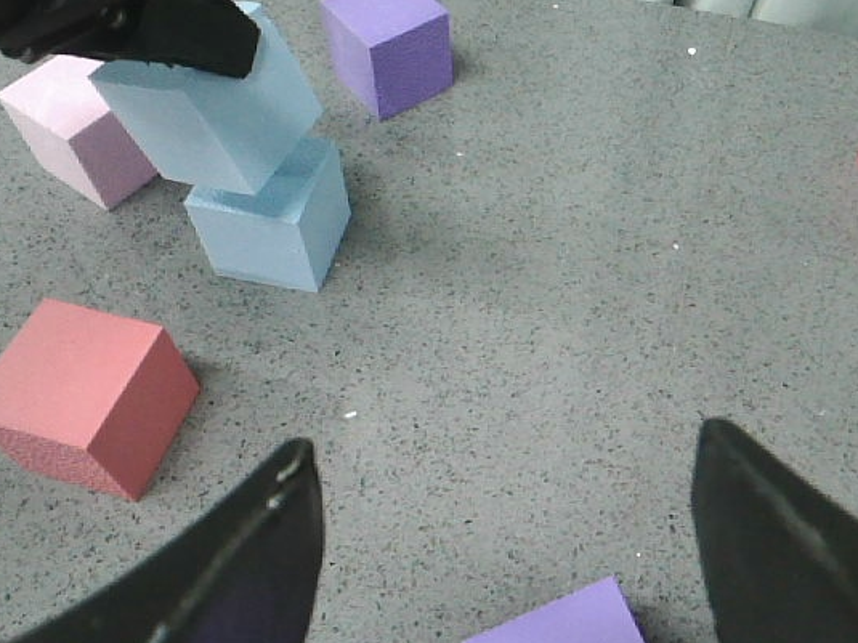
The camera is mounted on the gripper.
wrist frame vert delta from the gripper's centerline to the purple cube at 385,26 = 4 centimeters up
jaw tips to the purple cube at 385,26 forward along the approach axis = 41 centimeters
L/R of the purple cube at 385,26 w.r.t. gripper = left
